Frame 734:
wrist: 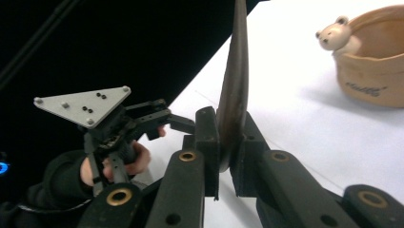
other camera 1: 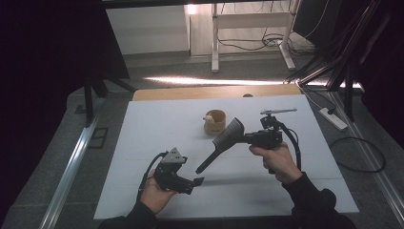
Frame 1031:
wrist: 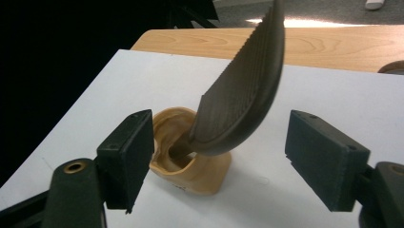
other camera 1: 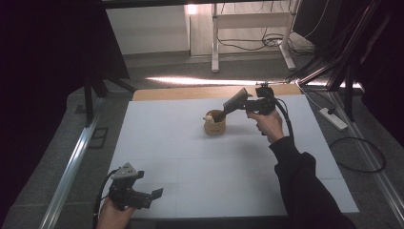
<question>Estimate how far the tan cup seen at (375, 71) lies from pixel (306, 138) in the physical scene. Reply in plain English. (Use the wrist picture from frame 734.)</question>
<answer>4.1 inches or so.</answer>
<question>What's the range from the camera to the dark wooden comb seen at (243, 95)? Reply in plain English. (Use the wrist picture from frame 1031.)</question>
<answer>Depth: 3.3 inches.</answer>
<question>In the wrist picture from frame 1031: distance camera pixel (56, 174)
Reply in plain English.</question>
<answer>Depth: 2.5 inches.</answer>
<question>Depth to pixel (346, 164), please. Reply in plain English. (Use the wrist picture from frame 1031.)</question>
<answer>It's roughly 2.7 inches from the lens.</answer>
